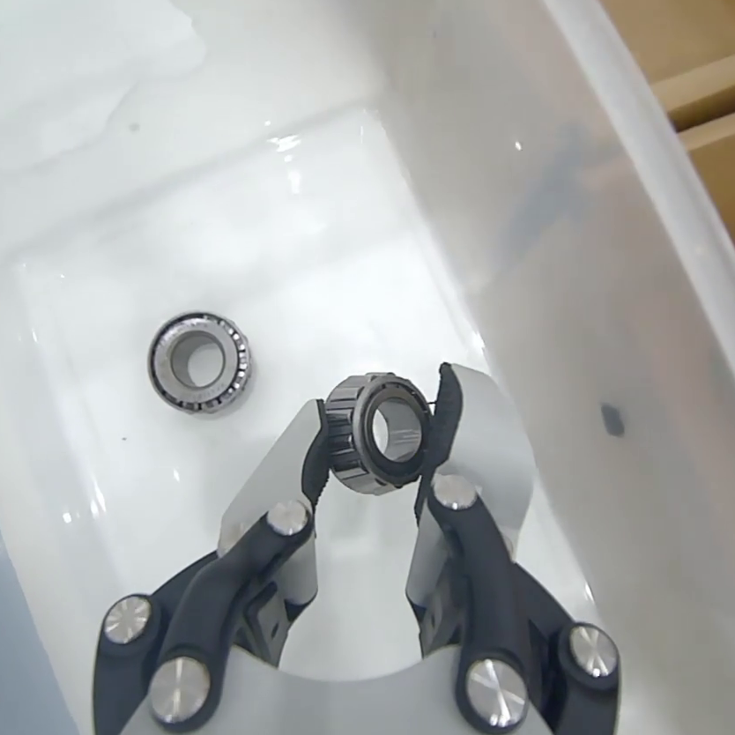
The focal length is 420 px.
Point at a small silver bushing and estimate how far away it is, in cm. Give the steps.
Location: (189, 332)
Opposite edges: (148, 362), (251, 362)
Size in pixels = 251 - 148 = 103 px
Real size ≈ 3.8 cm
Depth = focal length · real size / size in pixels = 420 · 3.8 / 103 = 15.5 cm
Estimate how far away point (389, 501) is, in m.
0.164
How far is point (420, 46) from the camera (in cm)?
12.6
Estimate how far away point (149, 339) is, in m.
0.171
